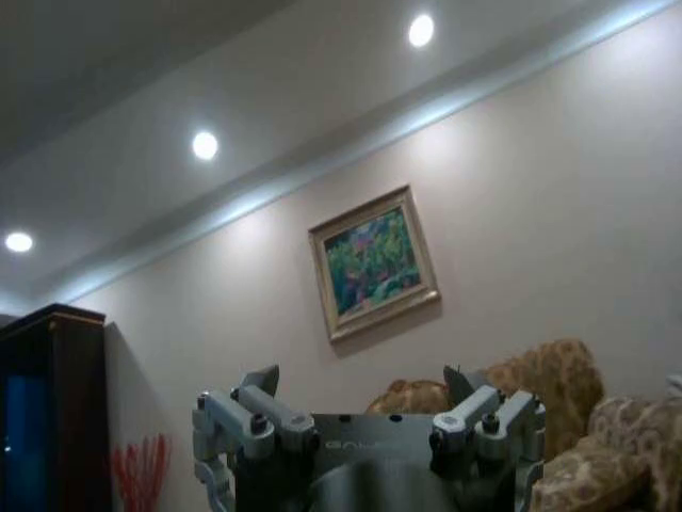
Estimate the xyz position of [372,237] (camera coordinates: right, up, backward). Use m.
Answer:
(0.206, 0.133, -2.515)

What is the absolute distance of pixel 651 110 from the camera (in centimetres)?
228.3

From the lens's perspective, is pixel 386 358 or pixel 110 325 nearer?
pixel 386 358

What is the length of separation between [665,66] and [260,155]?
285.7 centimetres

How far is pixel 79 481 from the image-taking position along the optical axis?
2.343 meters

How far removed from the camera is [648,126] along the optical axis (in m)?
2.267

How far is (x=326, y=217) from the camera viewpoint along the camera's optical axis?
264.6 centimetres

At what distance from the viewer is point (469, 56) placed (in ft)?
8.263

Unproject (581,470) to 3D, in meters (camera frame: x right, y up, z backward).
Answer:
(0.945, -0.625, -1.363)

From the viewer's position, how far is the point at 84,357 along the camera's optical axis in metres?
2.590

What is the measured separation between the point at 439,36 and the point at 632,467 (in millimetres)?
2029

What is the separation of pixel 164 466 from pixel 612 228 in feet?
10.773

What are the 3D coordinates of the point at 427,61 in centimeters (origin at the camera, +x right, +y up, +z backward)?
(59.3, 106.0, -243.5)

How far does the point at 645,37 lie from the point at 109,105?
347.7cm

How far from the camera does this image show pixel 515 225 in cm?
233.7

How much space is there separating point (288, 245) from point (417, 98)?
129.4 centimetres

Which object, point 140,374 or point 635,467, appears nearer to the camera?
point 635,467

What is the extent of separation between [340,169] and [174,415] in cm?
188.1

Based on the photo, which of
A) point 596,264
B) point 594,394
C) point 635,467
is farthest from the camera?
point 596,264

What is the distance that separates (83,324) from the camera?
2646 mm

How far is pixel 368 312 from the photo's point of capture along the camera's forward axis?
242.5cm

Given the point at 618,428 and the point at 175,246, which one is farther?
the point at 175,246

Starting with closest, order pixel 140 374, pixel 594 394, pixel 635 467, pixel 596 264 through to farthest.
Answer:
pixel 635 467
pixel 594 394
pixel 596 264
pixel 140 374
